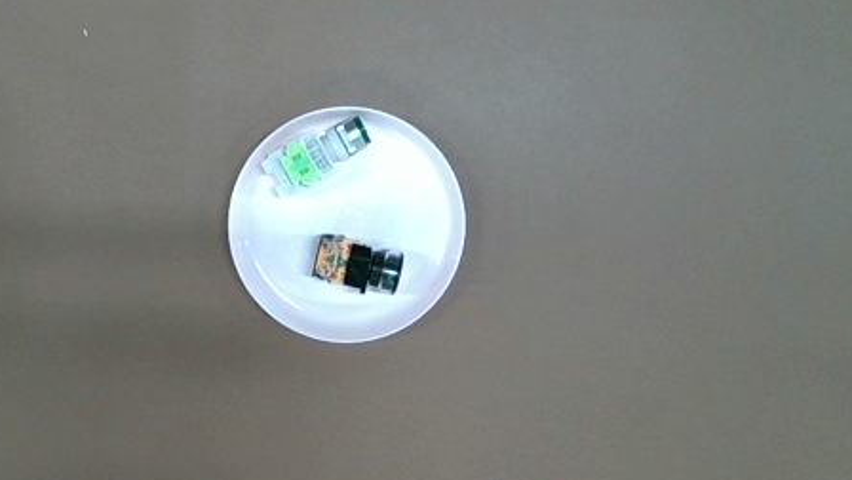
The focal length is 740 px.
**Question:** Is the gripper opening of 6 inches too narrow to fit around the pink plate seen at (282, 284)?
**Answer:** yes

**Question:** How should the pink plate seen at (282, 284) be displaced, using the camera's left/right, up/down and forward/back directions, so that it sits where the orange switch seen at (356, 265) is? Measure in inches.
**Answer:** right 2.3 inches; up 0.6 inches; back 1.1 inches

